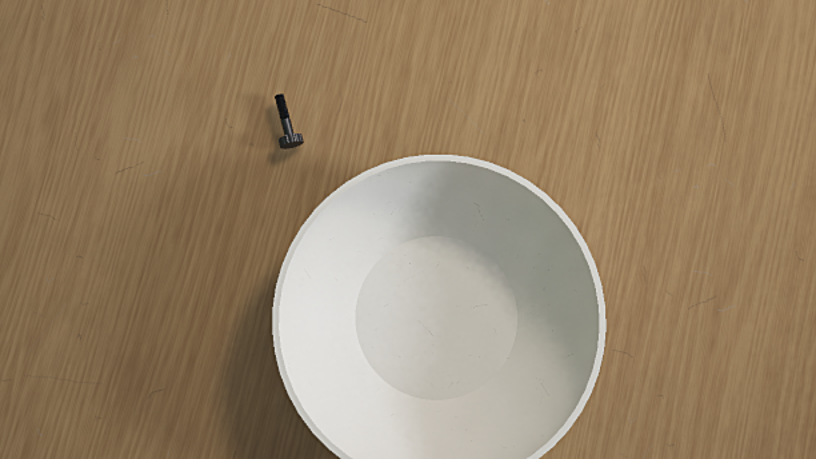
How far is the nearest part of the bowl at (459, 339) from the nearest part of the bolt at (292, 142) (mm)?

42

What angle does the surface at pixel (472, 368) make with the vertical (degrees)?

90

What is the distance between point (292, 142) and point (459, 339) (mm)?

126

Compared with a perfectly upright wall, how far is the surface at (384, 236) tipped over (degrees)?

60

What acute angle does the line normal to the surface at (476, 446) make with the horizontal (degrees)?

45

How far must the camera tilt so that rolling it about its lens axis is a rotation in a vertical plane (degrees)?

84

